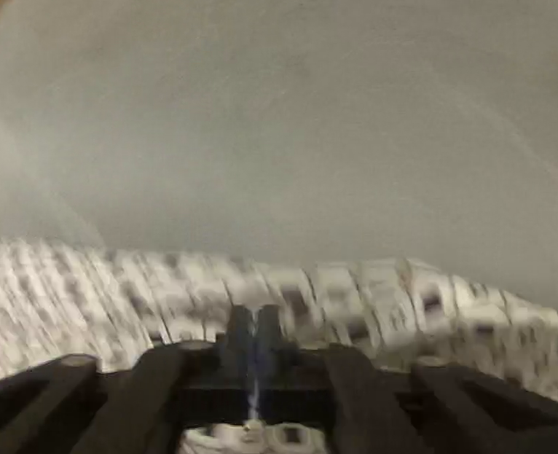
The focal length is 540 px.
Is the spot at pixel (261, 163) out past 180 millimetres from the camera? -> yes
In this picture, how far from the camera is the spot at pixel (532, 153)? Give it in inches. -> around 7.6 inches
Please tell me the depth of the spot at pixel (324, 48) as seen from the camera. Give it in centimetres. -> around 27.9 centimetres
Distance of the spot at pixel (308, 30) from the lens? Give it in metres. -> around 0.294 metres
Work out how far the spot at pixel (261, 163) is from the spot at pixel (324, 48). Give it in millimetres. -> around 78 millimetres
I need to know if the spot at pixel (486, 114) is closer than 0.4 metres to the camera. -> yes
